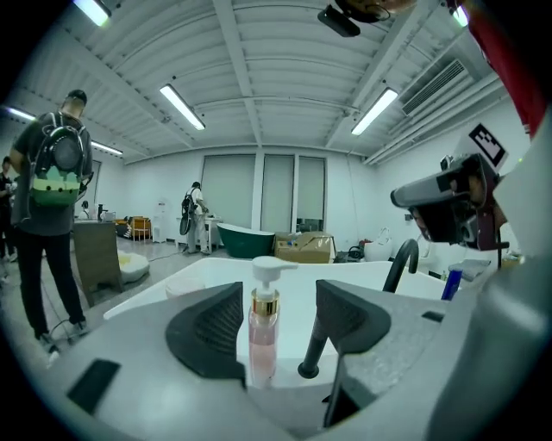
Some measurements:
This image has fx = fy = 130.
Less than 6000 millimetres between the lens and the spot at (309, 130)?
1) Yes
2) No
1)
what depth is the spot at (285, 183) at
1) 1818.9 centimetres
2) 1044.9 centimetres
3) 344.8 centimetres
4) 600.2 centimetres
3)
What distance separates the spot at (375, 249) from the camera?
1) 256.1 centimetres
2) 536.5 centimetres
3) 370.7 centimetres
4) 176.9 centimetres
1)
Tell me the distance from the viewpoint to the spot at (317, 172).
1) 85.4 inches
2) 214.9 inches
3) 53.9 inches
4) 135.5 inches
4)
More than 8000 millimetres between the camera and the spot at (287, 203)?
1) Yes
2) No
2)
